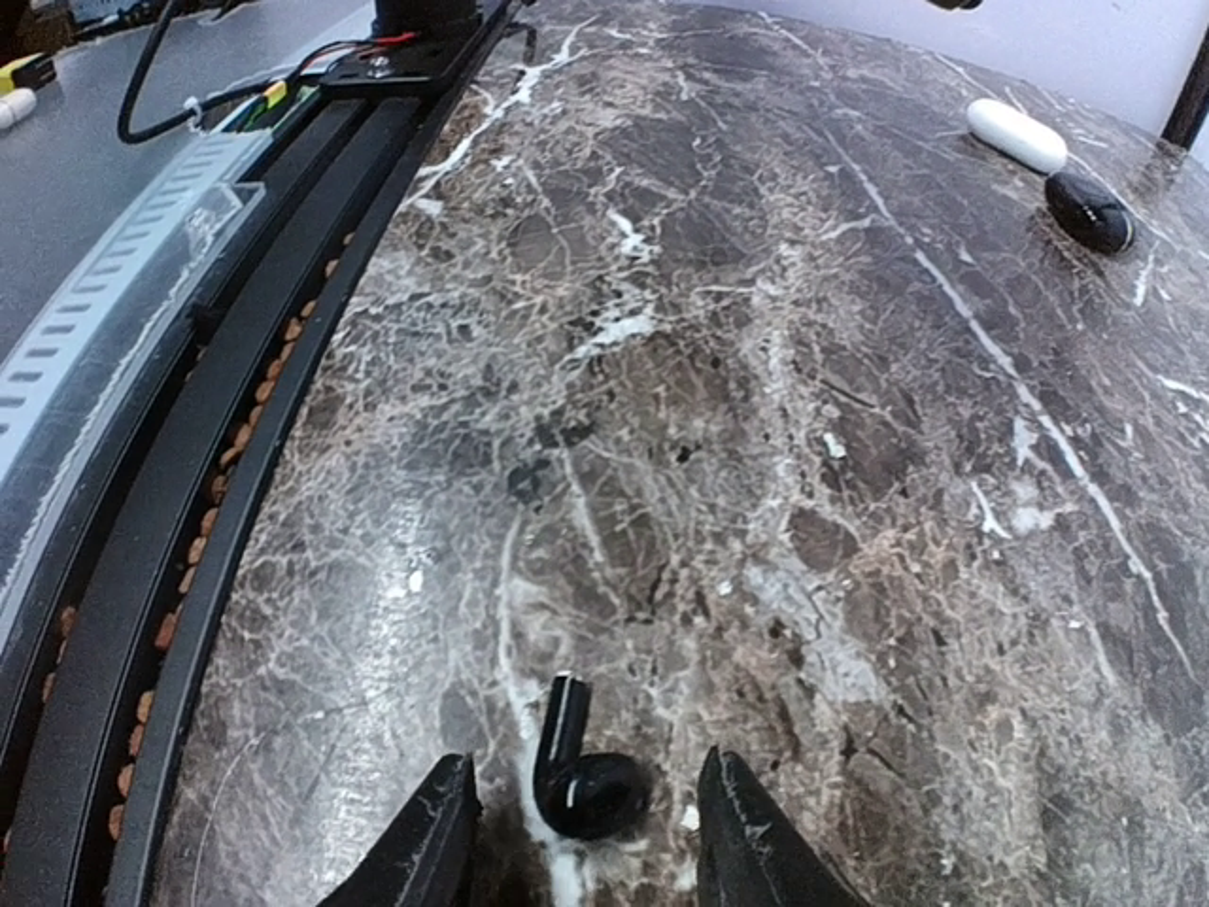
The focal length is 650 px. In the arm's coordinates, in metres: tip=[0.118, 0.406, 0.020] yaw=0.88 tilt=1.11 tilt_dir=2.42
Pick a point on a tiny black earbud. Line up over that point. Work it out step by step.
Tiny black earbud: pixel (594, 794)
Spot straight below the gripper: (588, 785)
Offset right in the image ≈ 0.001 m
Offset up in the image ≈ -0.002 m
Image right, in the arm's axes = (cos(yaw), sin(yaw)) = (cos(0.88), sin(0.88)) = (0.637, 0.771)
Image up, in the arm's axes = (-sin(yaw), cos(yaw)) = (-0.771, 0.637)
Move = offset right × image right + offset up × image up = 0.001 × (0.637, 0.771) + (-0.002) × (-0.771, 0.637) = (0.002, -0.001) m
Goal = tip + move = (0.118, 0.406) + (0.002, -0.001) = (0.120, 0.405) m
Distance to move = √(0.002² + (-0.001)²) = 0.002 m
Lined up before moving (within 0.02 m)? 0.002 < 0.02, so yes
